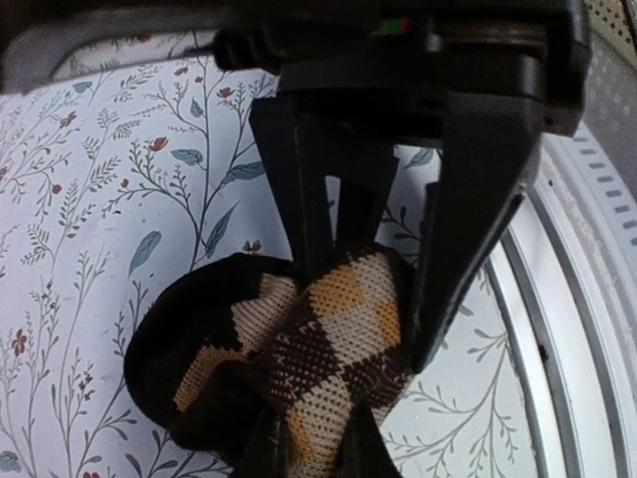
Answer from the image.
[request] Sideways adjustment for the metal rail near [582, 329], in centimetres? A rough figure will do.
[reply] Right: 12 cm
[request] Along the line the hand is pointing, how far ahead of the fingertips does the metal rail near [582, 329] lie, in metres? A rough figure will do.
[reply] 0.03 m
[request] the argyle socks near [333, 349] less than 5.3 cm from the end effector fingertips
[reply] Yep
